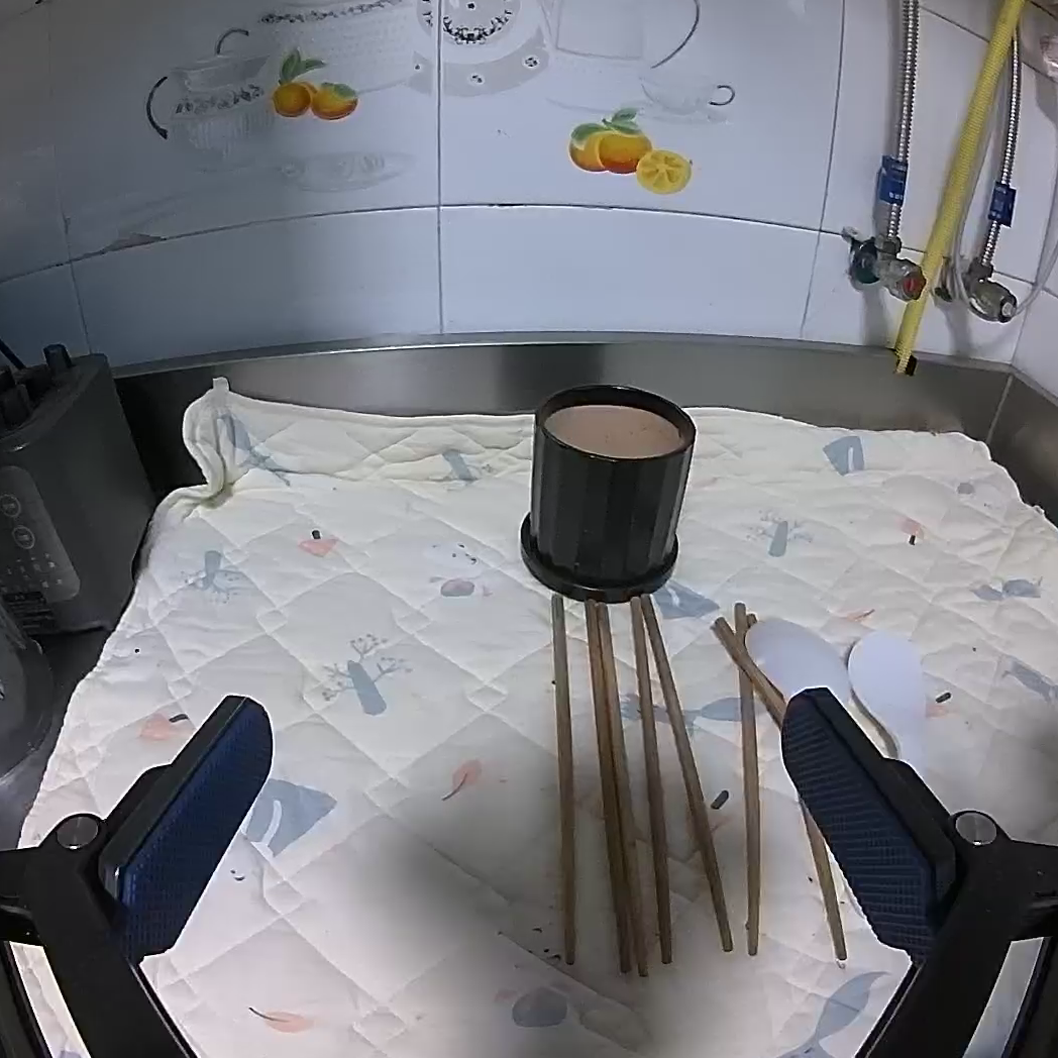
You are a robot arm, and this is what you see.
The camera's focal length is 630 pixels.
Teleop here, how wide is the black holder seen at [600, 527] so I can set the jaws? (in cm)
Around 9.6 cm.

The black holder seen at [600, 527]: how long? (in cm)
Around 15.1 cm.

Compare the quilted cloth seen at [363, 964] with the black holder seen at [600, 527]: which one is closer to the camera?
The quilted cloth.

Estimate the distance from the camera to the wooden chopstick seen at [655, 636]. (in cm)
Around 38.5 cm.

